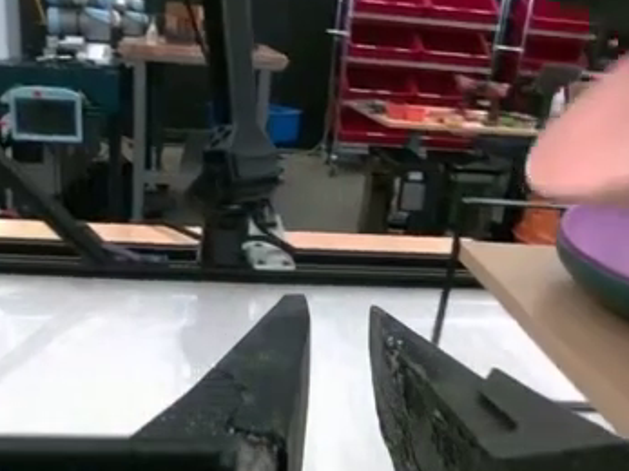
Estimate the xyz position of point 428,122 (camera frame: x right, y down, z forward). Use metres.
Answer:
(0.584, -0.588, 3.064)

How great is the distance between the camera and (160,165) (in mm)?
3084

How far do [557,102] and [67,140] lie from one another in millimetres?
2702

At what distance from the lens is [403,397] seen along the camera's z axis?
0.084 m

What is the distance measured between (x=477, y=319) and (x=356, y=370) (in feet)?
0.603

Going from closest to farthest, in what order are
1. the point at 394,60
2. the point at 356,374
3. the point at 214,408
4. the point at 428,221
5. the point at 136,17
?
the point at 214,408 → the point at 356,374 → the point at 136,17 → the point at 428,221 → the point at 394,60

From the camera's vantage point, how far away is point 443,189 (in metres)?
2.966

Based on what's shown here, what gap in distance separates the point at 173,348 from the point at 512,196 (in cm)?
286.4

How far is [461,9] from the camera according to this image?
374.8 centimetres

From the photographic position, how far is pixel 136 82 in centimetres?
253.6

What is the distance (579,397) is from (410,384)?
519 millimetres

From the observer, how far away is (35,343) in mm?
511

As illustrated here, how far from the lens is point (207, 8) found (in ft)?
1.986

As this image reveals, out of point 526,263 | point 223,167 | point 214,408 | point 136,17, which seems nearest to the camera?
point 214,408

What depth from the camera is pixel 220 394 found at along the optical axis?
68 millimetres

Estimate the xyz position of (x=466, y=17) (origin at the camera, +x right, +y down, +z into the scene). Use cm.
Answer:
(96.2, -139.2, 375.0)

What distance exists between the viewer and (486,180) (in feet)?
10.055

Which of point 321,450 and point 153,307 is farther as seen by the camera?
point 153,307

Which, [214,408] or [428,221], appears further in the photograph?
[428,221]

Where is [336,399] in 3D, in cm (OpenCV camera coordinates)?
(1.7, 13.6, 49.4)

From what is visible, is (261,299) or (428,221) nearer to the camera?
(261,299)

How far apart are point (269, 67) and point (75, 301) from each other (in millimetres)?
2196

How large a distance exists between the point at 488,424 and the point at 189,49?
2777 mm
